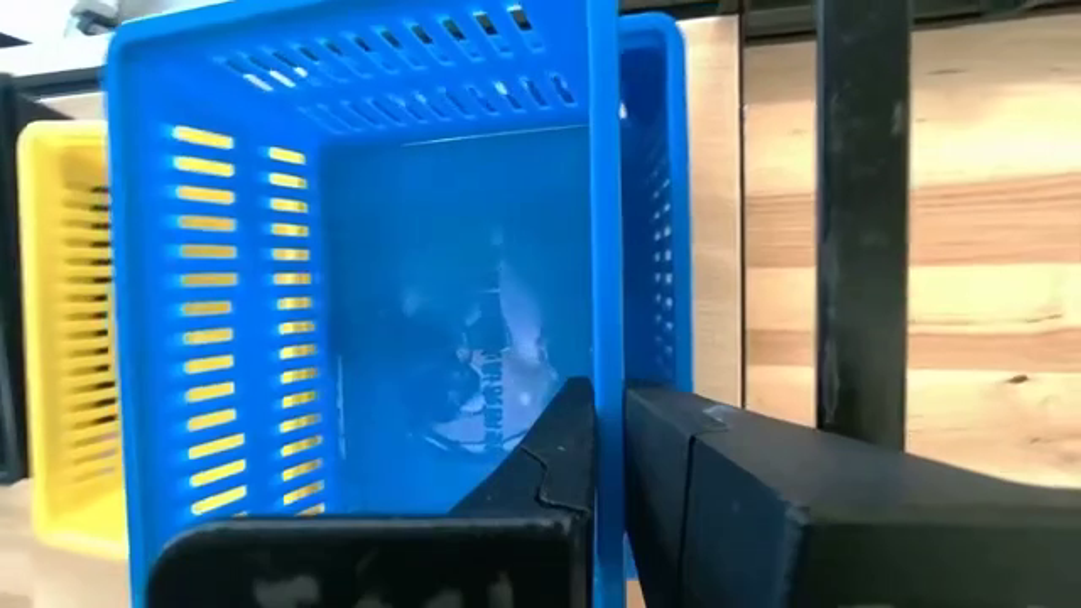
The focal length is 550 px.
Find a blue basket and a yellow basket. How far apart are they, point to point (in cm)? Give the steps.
Blue basket: at (365, 151), depth ≈ 20.8 cm
Yellow basket: at (73, 394), depth ≈ 20.9 cm
Difference in the image plane ≈ 14.7 cm
Depth difference = 20.9 − 20.8 = 0.1 cm
Straight-line distance = √(difference in the image plane² + depth difference²) = √(14.7² + 0.1²) = 14.7 cm
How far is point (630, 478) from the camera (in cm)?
8.6
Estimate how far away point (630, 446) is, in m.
0.086
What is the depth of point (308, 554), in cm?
3.4
